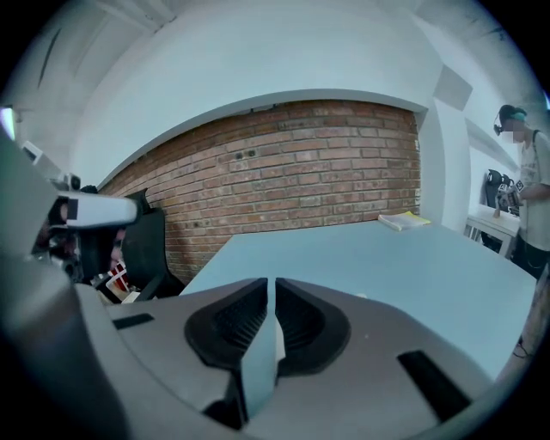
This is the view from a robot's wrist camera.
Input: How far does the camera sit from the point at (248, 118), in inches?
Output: 23.2 in
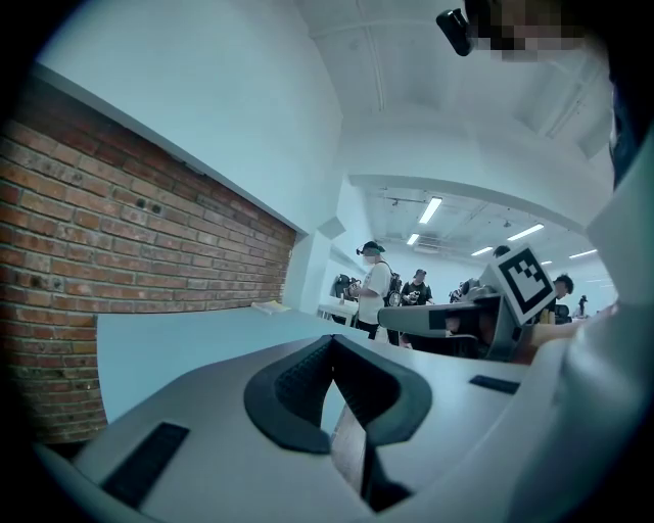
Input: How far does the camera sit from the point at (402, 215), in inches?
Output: 157.1 in
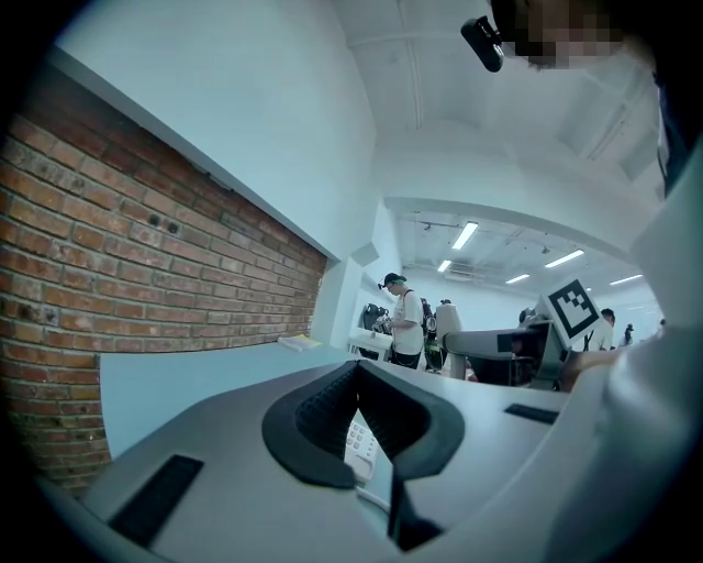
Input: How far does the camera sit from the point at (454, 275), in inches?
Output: 210.8 in
